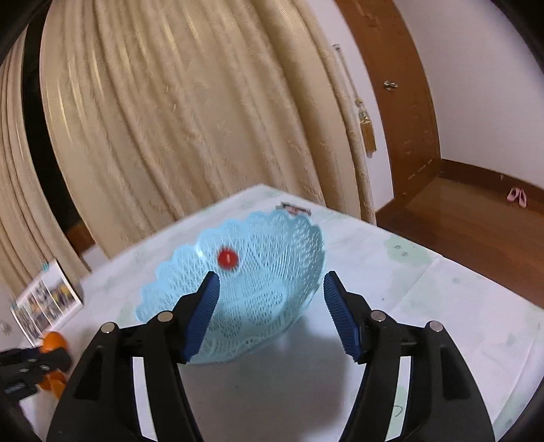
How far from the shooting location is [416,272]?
0.166 m

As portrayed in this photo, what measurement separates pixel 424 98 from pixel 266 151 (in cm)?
170.8

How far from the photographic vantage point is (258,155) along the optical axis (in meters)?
0.773

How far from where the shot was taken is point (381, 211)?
1311mm

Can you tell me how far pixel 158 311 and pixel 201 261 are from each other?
9.9 centimetres

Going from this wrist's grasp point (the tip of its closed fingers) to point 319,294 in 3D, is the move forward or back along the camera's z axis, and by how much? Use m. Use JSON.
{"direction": "forward", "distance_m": 0.068}

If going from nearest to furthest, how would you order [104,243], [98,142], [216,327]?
1. [216,327]
2. [98,142]
3. [104,243]

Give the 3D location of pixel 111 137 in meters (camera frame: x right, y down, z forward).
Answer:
(-0.559, -0.303, 0.537)

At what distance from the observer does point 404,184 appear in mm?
1355

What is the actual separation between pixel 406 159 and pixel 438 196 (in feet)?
1.675

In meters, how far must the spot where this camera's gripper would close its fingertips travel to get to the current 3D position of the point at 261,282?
0.113

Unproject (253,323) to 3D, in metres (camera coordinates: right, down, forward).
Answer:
(-0.015, 0.098, 0.189)

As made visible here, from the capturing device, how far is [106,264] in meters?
0.445

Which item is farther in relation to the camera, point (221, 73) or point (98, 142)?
point (221, 73)

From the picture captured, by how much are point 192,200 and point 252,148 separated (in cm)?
30.7

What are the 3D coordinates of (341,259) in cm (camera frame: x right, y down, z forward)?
(8.2, 4.1, 22.9)

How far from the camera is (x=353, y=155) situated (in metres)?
0.847

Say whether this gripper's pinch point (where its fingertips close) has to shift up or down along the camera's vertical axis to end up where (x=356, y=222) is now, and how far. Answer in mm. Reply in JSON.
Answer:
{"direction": "up", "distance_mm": 38}

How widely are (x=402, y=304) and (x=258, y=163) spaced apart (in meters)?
0.738

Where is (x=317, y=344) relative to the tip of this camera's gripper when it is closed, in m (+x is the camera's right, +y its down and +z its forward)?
(0.038, 0.064, 0.021)

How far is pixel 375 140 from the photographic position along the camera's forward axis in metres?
1.099

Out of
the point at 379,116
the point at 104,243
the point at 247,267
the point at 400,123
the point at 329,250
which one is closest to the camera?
the point at 329,250

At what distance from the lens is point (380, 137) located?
3.643 ft

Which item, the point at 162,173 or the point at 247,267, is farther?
the point at 162,173

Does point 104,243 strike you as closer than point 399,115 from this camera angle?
Yes

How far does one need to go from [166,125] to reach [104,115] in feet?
0.829

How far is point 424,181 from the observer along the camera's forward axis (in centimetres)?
150.4
